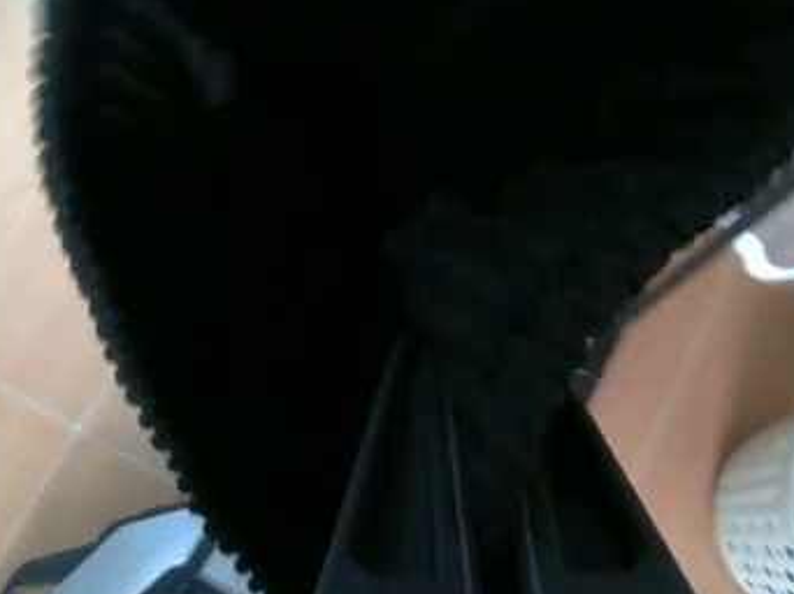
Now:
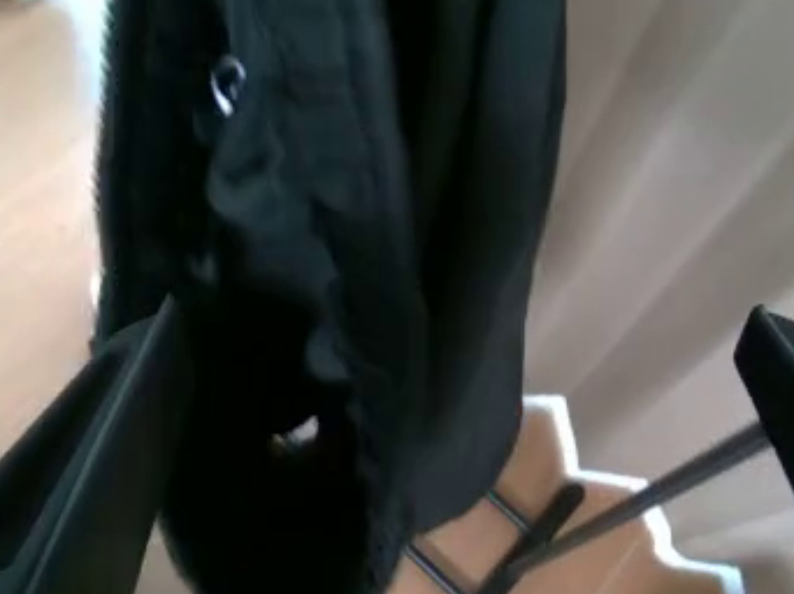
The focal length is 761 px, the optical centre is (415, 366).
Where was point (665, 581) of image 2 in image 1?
[766, 296]
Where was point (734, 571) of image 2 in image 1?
out of view
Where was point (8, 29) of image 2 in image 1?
out of view
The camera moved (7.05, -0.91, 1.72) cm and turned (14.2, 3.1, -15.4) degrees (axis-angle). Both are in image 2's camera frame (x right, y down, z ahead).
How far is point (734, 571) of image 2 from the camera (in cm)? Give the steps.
Same point in image 1: out of view, so can't triangulate
Estimated depth ≈ 127.7 cm
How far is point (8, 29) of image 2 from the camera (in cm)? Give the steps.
Same point in image 1: out of view, so can't triangulate
Estimated depth ≈ 147.6 cm
